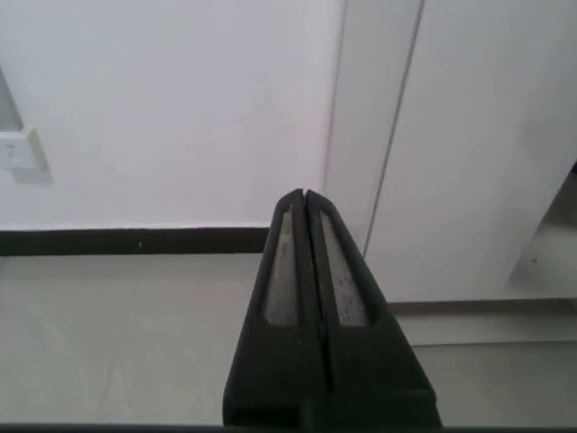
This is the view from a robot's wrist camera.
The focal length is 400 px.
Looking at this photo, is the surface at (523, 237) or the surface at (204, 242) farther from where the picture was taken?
the surface at (204, 242)
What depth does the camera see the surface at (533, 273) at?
0.595m
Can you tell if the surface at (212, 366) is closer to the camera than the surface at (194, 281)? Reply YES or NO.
YES
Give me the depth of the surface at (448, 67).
0.337m
